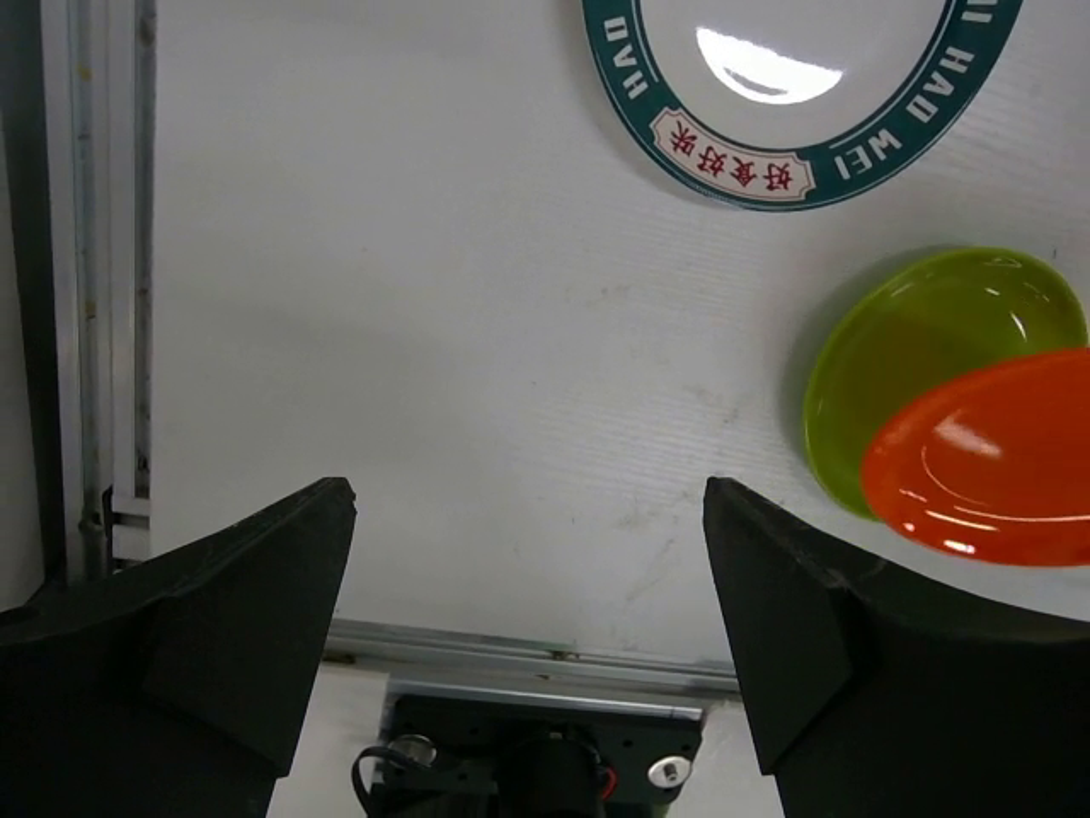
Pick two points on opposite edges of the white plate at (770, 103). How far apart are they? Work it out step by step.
Actual size ≈ 15.1 cm
Opposite edges: (613, 104), (966, 104)
Size in the image = 966 - 613 = 353 px
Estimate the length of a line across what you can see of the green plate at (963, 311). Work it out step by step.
Actual size ≈ 14.2 cm
Opposite edges: (807, 456), (1046, 264)
Size in the image = √((1046 - 807)² + (456 - 264)²) = 307 px
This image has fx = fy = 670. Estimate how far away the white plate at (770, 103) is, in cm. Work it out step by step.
Distance = focal length · actual size / size in the image = 670 · 15.1 / 353 = 28.7 cm
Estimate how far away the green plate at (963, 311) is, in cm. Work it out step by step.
Distance = focal length · actual size / size in the image = 670 · 14.2 / 307 = 31.0 cm
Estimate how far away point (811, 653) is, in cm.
8.9
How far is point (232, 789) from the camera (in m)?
0.094
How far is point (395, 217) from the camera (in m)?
0.290
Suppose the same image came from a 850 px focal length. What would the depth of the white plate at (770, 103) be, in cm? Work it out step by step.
Distance = focal length · actual size / size in the image = 850 · 15.1 / 353 = 36.4 cm
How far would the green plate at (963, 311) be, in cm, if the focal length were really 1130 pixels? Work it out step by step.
Distance = focal length · actual size / size in the image = 1130 · 14.2 / 307 = 52.3 cm
